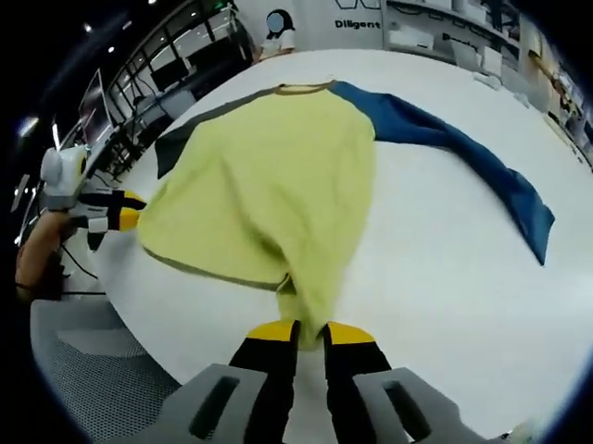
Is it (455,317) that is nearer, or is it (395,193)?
(455,317)

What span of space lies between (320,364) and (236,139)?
0.28m

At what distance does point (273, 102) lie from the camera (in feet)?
0.99

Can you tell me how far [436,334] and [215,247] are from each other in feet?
0.62

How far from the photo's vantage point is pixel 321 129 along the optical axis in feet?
0.73

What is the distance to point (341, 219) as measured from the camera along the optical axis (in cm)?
15.2

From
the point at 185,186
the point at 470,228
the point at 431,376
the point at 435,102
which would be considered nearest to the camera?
the point at 431,376

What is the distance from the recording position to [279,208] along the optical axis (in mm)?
164

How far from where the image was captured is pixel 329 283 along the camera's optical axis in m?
0.13

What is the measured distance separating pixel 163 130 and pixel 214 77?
2.838 ft

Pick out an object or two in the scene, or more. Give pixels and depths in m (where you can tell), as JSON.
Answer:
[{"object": "white table", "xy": [445, 250], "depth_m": 0.126}, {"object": "blue sleeve", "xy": [481, 165]}, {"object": "yellow shirt", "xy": [270, 185], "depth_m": 0.181}]

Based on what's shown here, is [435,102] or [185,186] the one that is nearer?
[185,186]

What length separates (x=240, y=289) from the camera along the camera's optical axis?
0.14m

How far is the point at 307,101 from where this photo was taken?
0.28m

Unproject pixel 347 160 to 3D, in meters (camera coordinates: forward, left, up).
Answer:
(0.184, -0.041, 0.071)

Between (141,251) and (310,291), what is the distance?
0.746ft

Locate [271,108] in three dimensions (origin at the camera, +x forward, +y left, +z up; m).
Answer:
(0.287, 0.063, 0.213)

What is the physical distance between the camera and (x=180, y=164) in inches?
9.67
